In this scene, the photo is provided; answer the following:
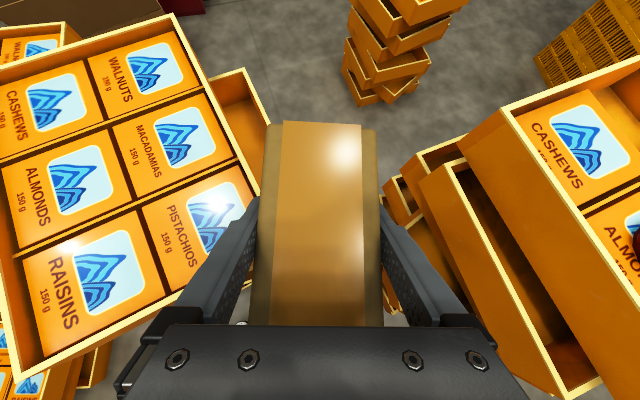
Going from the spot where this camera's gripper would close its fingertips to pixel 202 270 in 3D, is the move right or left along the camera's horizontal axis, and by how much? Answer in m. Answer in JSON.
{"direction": "left", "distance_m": 0.044}

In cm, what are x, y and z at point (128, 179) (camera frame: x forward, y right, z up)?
(29.5, -25.0, 2.7)

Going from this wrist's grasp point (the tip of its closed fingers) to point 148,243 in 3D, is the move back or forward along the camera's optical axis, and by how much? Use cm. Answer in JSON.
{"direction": "forward", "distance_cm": 10.3}

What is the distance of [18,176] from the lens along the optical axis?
0.922 feet

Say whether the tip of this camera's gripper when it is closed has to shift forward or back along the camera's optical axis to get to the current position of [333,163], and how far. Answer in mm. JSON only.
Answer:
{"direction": "back", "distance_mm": 34}

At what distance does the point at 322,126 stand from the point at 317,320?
10.8 centimetres

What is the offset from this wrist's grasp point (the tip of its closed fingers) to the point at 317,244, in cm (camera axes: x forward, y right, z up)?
(-4.6, 0.1, -1.7)

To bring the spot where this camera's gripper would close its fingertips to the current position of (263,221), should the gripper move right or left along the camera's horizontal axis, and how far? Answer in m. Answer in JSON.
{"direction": "left", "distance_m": 0.029}

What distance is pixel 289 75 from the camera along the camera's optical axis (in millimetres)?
1404

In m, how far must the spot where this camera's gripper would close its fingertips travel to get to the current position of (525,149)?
0.23

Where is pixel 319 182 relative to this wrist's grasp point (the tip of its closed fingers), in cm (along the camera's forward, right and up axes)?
(-3.8, 0.2, 1.7)

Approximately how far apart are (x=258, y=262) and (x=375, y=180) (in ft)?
0.26

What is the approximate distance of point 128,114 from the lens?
30.9 centimetres

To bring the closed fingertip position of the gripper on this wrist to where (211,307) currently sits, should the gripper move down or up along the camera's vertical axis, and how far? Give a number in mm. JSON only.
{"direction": "down", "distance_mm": 29}

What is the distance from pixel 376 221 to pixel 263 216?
63mm

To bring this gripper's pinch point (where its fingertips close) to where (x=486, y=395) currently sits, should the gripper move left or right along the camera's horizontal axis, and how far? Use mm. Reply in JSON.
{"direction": "right", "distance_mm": 36}

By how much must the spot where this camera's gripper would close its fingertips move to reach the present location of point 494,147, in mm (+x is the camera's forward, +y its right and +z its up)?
(94, 204, 67)

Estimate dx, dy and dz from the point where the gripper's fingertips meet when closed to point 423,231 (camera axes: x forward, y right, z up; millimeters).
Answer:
(337, 233, -64)

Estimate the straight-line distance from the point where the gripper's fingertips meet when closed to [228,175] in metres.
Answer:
0.18

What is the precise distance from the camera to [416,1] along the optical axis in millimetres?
793
